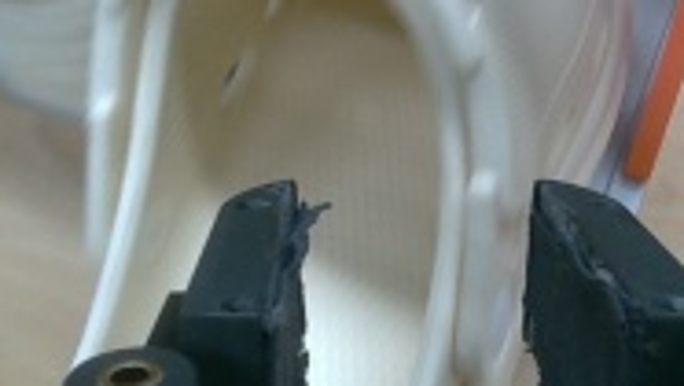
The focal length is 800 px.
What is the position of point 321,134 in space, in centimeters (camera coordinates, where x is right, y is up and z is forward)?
(-0.6, 1.8, 24.3)

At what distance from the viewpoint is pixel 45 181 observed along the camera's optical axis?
10.59 inches

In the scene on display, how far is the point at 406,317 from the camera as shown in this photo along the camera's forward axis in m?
0.222

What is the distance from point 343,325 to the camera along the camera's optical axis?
22.3 centimetres

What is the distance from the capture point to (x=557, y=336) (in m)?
0.092

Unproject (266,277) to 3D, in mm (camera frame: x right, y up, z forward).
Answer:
(-8, -9, 82)

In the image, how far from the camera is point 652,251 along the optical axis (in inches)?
3.31

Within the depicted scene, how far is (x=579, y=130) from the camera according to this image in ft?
0.725

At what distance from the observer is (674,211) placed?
0.230m

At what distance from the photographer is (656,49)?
0.253 m
